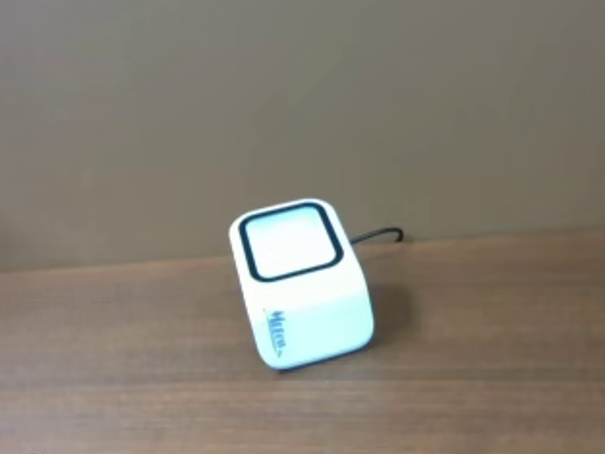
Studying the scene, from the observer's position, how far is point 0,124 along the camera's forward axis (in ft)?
2.31

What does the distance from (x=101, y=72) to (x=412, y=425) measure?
469 mm

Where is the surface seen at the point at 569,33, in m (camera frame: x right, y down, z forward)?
(0.226, -0.163, 0.522)

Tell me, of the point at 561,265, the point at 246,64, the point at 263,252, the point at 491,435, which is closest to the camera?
the point at 491,435

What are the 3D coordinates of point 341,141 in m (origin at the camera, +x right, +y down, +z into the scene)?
(0.039, -0.082, 0.616)

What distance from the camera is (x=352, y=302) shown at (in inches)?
18.01

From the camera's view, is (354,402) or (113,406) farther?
(113,406)

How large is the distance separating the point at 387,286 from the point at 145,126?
0.991 ft

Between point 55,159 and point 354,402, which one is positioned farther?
point 55,159

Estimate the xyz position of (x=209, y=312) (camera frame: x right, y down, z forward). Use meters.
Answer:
(-0.084, 0.078, 0.579)

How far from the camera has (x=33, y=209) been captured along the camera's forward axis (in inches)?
29.36

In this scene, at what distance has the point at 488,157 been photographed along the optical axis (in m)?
0.58

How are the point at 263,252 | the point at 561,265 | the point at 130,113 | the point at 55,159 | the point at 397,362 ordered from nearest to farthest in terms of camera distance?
the point at 397,362 → the point at 263,252 → the point at 561,265 → the point at 130,113 → the point at 55,159

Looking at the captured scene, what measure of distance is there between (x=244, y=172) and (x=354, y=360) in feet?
0.88

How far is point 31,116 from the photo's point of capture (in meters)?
0.69

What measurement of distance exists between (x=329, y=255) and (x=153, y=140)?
0.921 ft

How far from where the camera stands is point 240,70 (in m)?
0.61

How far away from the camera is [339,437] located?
383 mm

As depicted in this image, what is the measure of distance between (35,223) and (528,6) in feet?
1.90

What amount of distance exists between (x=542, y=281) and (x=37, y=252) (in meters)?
0.58

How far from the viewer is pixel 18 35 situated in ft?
2.15

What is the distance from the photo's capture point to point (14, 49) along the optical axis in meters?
0.66

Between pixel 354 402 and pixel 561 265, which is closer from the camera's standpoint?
pixel 354 402
